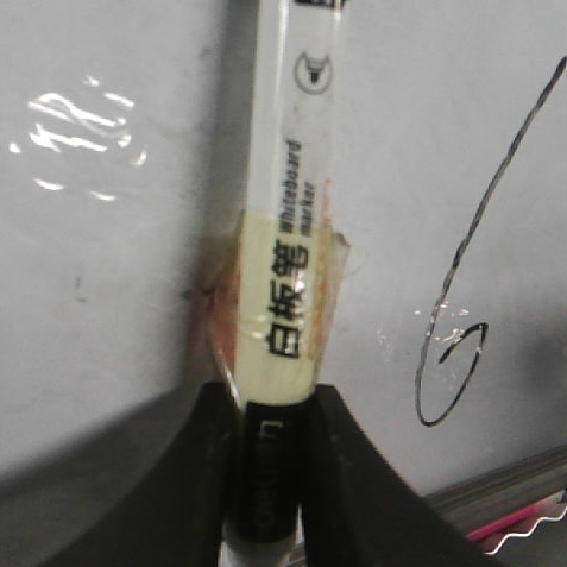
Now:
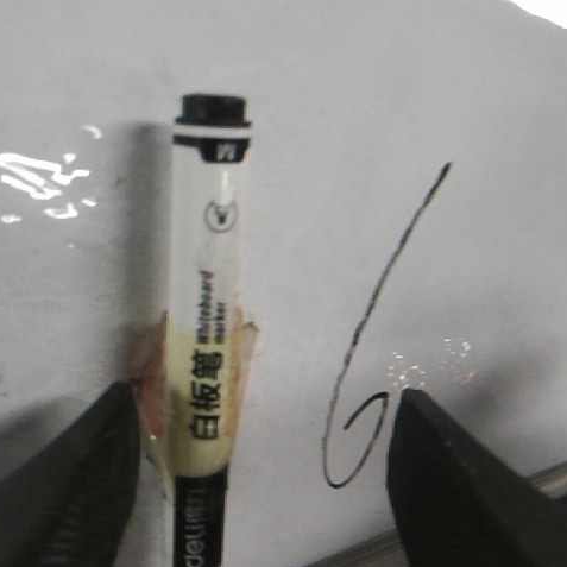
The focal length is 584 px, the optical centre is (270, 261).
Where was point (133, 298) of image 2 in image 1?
[220, 198]
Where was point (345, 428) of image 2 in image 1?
[440, 361]
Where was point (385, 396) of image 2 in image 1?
[484, 327]
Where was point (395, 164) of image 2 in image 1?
[510, 52]
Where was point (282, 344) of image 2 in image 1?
[378, 261]
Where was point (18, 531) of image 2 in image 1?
on the gripper
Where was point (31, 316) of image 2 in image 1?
[111, 211]
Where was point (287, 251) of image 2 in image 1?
[387, 151]
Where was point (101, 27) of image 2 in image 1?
out of view
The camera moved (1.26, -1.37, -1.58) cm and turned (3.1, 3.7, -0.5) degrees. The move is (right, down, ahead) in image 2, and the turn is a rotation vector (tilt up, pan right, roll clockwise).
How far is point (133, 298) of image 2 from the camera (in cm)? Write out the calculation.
Same point in image 1: (220, 198)
Lens distortion: small
With the camera's turn undone = (220, 198) rotated by (-3.1, -3.7, 0.5) degrees = (182, 229)
Shift in y = 229 - 298 = -69 px
Pixels from centre = 229 - 261 = -32 px
Depth = (focal length * move down - pixels from centre * move ahead) / shift = (584 * (-1.37) - (-32) * (-1.58)) / (-69) = (-800.08 - 50.56) / (-69) = -850.64 / (-69) = 12.3 cm
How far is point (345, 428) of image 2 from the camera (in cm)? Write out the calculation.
Same point in image 1: (440, 361)
Lens distortion: small
With the camera's turn undone = (440, 361) rotated by (-3.1, -3.7, 0.5) degrees = (400, 393)
Shift in x = 400 - 345 = 55 px
Pixels from centre = 400 - 270 = 130 px
Depth = (focal length * move right - pixels from centre * move ahead) / shift = (584 * 1.26 - 130 * (-1.58)) / 55 = (735.84 - (-205.4)) / 55 = 941.24 / 55 = 17.1 cm
